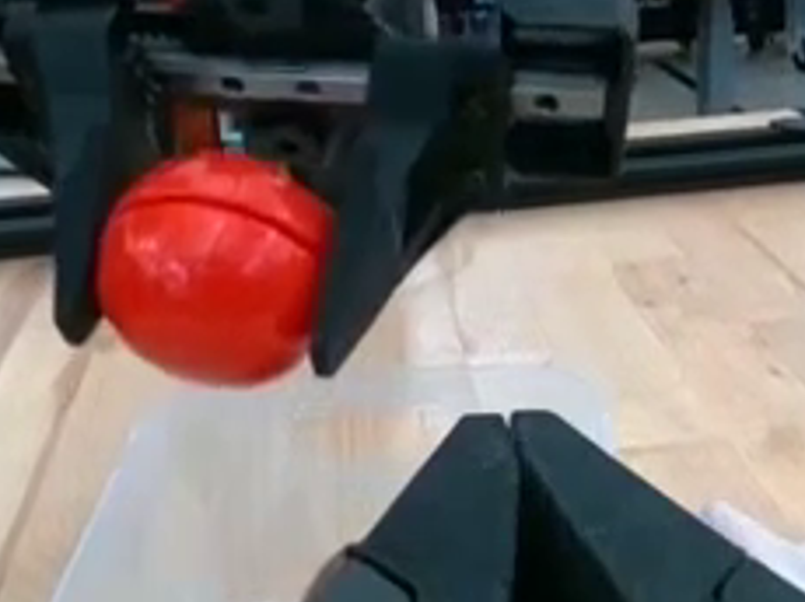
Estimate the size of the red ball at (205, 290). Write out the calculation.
True span ≈ 4.9 cm
Edges: (187, 375), (234, 156)
Span in pixels = sqrt((234 - 187)^2 + (375 - 156)^2) = 224 px
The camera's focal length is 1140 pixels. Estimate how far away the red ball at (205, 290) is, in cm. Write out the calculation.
Distance from the camera = focal length * true span / span in pixels = 1140 * 4.9 / 224 = 24.9 cm
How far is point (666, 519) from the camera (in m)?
0.079
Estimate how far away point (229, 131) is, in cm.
31.3
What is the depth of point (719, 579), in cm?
7.0
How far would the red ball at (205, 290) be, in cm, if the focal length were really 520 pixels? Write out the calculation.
Distance from the camera = focal length * true span / span in pixels = 520 * 4.9 / 224 = 11.4 cm
